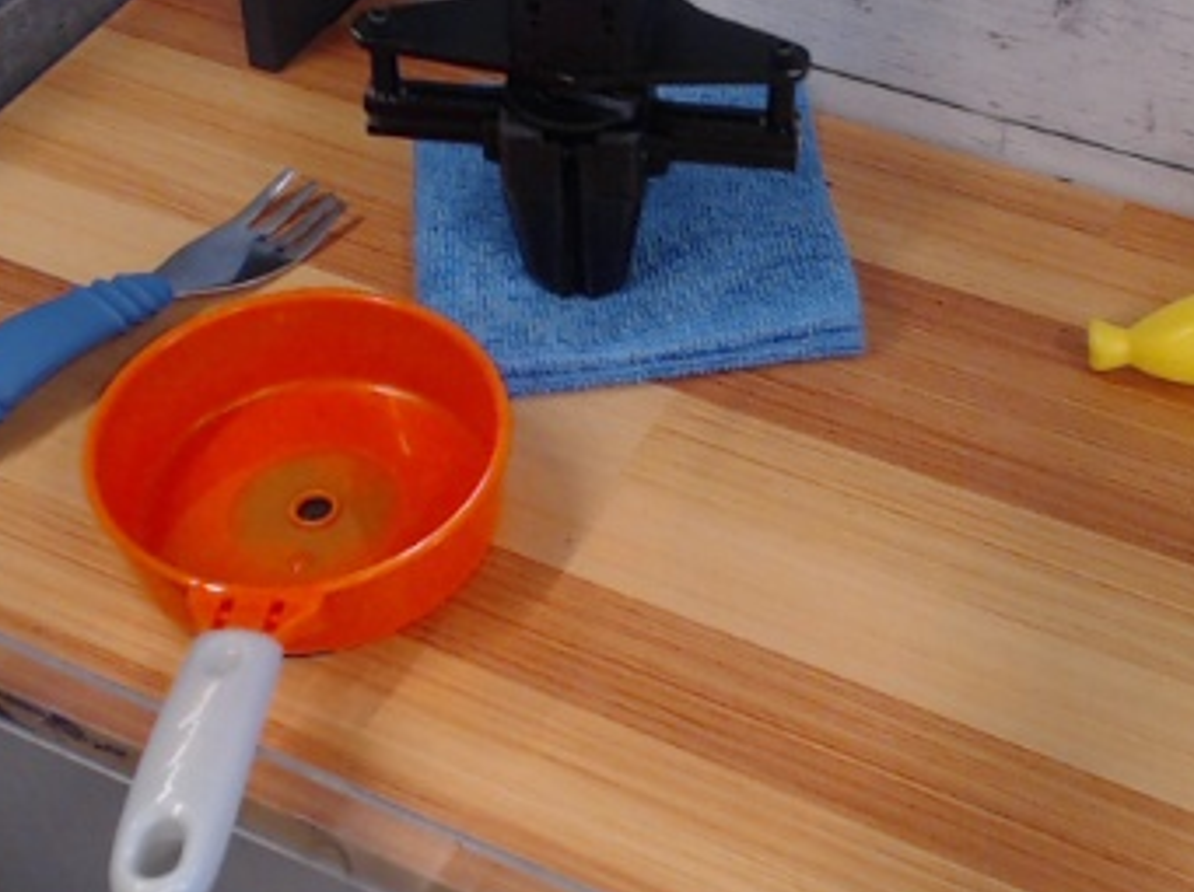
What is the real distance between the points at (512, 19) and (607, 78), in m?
0.025
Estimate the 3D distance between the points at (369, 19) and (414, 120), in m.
0.026
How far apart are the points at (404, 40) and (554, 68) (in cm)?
3.6
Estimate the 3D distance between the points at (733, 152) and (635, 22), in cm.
4.2
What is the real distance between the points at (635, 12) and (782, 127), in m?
0.046
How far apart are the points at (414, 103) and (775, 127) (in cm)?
8.4
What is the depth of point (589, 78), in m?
0.472
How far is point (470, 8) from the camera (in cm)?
48.9
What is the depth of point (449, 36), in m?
0.481
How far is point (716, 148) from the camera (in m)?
0.491
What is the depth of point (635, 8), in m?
0.463
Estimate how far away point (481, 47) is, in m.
0.478
